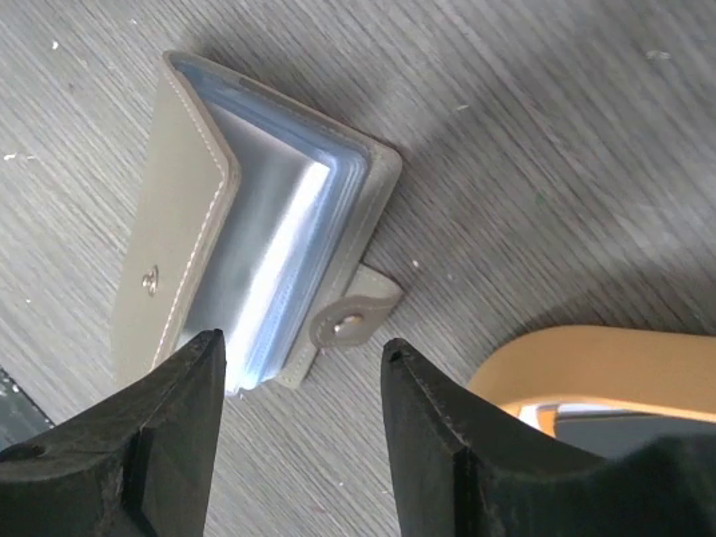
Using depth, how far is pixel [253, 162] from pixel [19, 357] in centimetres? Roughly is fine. Around 20 centimeters.
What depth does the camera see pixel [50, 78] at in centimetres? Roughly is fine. Around 20 centimeters.
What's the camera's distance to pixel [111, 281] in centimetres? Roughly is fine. About 24 centimeters from the camera.
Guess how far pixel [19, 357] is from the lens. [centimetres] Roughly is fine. The depth is 28 centimeters.
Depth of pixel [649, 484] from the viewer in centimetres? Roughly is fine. Close to 4 centimeters.
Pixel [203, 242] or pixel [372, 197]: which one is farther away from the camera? Pixel [372, 197] is farther.
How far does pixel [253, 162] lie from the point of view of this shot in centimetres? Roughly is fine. Roughly 16 centimeters from the viewpoint.
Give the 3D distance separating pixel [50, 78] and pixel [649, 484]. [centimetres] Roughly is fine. Roughly 23 centimeters.
